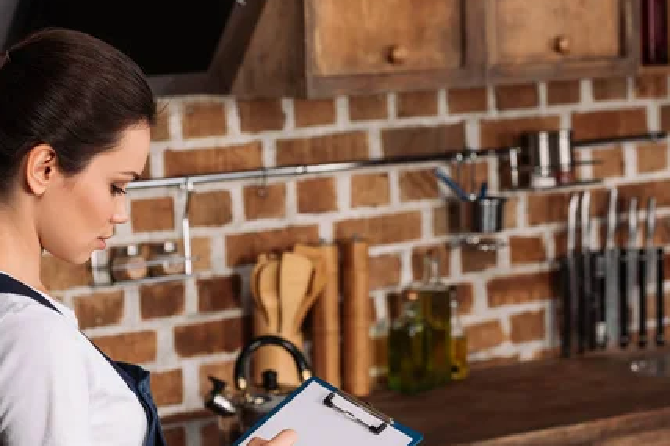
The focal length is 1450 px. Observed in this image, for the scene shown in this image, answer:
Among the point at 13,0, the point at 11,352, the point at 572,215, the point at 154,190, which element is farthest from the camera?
the point at 572,215

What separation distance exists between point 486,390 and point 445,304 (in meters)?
0.23

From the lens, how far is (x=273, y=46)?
307 centimetres

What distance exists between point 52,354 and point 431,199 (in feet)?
7.10

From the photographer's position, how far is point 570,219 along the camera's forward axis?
12.4 ft

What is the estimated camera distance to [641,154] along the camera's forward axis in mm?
3928

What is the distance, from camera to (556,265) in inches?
150

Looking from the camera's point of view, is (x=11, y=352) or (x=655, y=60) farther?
(x=655, y=60)

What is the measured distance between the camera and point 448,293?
3.48 m

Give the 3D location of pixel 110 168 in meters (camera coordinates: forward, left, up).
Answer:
(1.62, 0.25, 0.06)

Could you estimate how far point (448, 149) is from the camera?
3.61 m

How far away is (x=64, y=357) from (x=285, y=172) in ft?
6.02

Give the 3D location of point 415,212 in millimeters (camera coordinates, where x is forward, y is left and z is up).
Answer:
(3575, -199, 27)

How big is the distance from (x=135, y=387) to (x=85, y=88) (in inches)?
14.8

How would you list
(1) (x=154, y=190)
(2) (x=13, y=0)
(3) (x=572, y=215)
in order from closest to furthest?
(2) (x=13, y=0)
(1) (x=154, y=190)
(3) (x=572, y=215)

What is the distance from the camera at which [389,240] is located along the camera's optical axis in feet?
11.6

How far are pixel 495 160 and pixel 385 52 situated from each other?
71cm

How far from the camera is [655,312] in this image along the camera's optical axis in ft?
13.0

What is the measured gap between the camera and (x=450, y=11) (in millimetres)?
3179

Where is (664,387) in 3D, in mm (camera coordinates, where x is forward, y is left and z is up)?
(3379, -767, -383)

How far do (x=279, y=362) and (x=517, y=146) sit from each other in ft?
3.09

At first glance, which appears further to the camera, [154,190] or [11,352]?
[154,190]

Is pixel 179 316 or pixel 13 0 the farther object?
pixel 179 316
